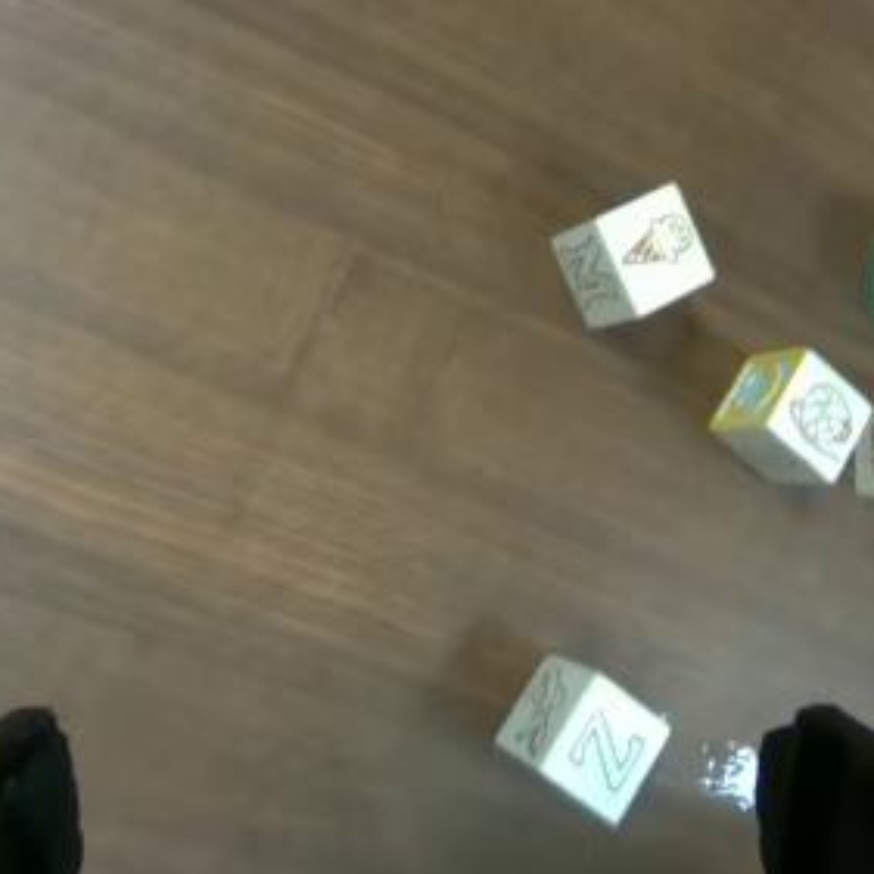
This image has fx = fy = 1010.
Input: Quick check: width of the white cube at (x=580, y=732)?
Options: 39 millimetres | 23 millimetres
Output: 39 millimetres
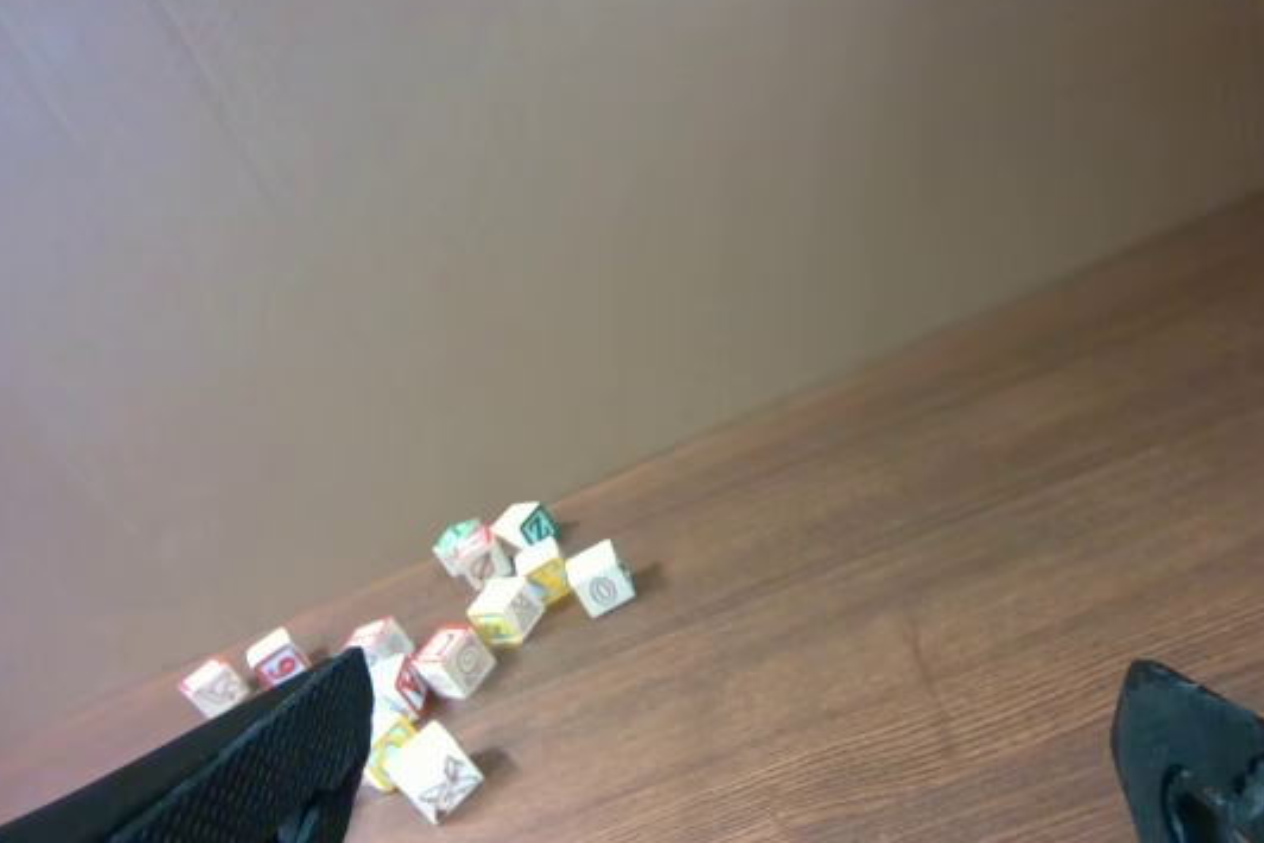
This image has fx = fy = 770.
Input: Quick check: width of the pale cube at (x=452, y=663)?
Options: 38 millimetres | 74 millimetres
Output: 38 millimetres
